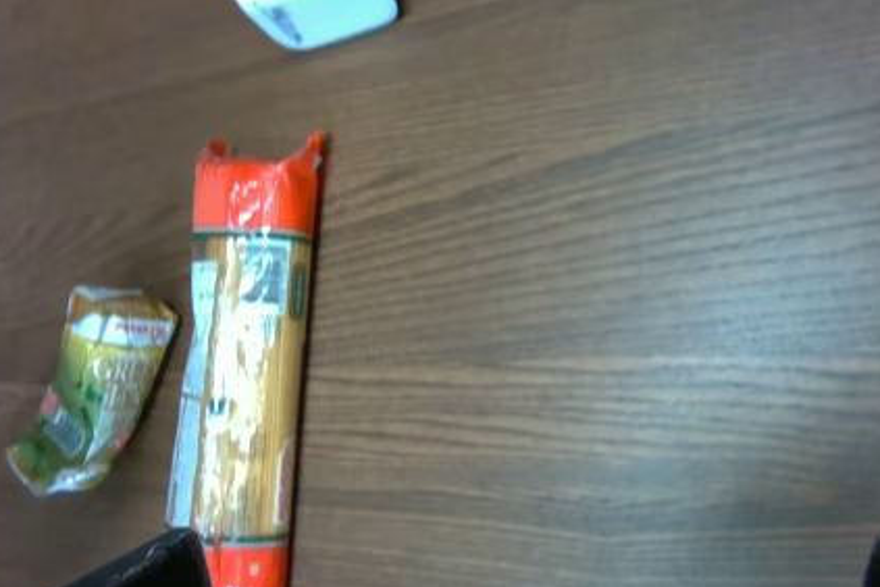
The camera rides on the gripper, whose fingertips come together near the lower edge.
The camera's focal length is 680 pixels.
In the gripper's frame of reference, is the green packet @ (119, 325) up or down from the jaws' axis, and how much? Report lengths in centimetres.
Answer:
down by 10.8 cm
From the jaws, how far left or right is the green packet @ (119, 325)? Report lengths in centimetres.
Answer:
left by 26.3 cm
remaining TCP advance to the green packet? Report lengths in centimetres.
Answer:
~30.9 cm
